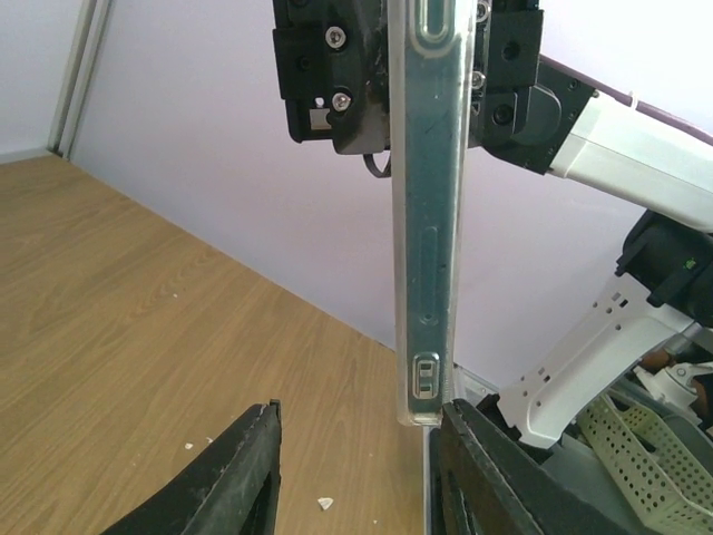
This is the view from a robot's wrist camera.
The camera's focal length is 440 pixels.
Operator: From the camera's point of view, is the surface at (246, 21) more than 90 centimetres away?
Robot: no
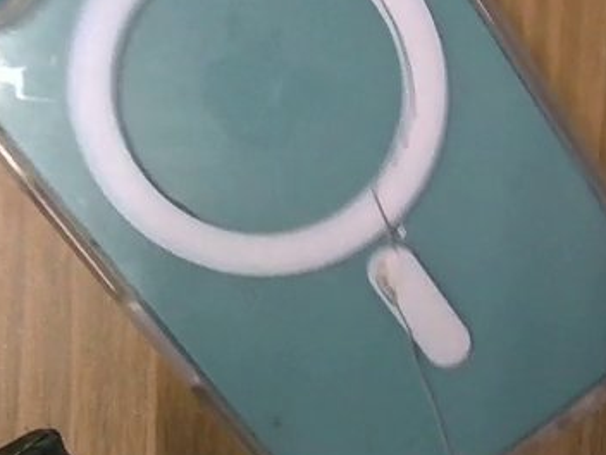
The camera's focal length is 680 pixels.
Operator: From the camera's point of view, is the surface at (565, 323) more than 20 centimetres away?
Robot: no
